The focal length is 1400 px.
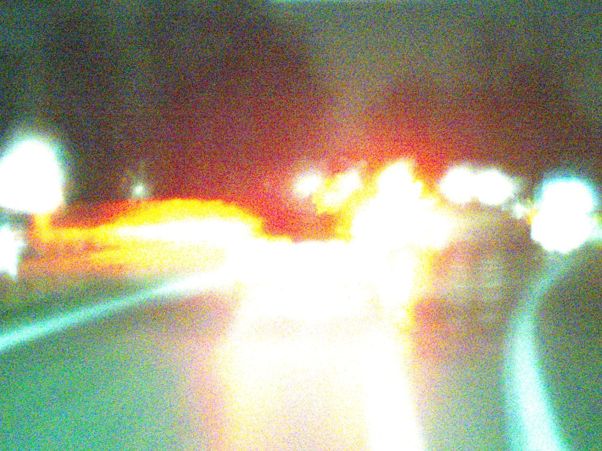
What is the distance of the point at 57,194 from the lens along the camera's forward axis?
2486 centimetres

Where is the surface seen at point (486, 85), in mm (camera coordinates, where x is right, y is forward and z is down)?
(3290, 24825, -2454)

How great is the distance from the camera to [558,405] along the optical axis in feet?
37.2

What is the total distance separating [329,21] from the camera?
2474 cm

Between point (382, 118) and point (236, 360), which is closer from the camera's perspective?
point (236, 360)

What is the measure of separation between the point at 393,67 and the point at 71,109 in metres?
5.77

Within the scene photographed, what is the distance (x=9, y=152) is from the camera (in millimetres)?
24743

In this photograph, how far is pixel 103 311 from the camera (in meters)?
20.2

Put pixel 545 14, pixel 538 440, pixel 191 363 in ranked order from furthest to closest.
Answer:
pixel 545 14 → pixel 191 363 → pixel 538 440

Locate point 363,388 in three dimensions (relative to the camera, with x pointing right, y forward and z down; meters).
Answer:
(0.53, 11.87, 1.37)

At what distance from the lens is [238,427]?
971 centimetres

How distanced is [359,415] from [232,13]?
15.4 meters

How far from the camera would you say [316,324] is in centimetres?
1523

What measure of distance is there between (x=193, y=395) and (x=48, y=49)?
14938mm

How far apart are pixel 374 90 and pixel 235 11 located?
284 centimetres

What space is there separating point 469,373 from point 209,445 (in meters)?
4.44

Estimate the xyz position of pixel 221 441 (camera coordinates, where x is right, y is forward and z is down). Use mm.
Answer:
(-512, 9053, 1386)

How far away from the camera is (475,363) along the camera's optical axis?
46.3ft

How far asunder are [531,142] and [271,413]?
15.5 meters

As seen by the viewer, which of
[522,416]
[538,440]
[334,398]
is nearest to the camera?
[538,440]

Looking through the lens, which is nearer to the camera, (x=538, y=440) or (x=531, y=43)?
(x=538, y=440)

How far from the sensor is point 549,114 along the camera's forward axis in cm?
2488

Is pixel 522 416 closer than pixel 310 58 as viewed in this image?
Yes
